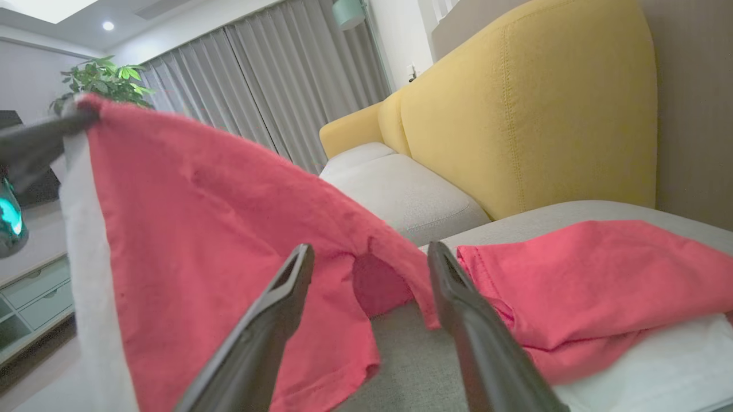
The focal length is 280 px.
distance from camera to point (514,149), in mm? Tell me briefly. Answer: Point (514,149) is at a depth of 542 mm.
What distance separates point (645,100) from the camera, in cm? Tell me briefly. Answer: The z-distance from the camera to point (645,100) is 49.7 cm.
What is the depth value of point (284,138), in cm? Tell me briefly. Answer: Point (284,138) sits 360.8 cm from the camera.
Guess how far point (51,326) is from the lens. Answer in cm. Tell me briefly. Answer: Seen from the camera, point (51,326) lies at a depth of 157.3 cm.
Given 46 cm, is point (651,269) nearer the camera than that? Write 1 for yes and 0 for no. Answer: 1
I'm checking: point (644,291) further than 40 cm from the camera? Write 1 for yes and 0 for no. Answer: 0
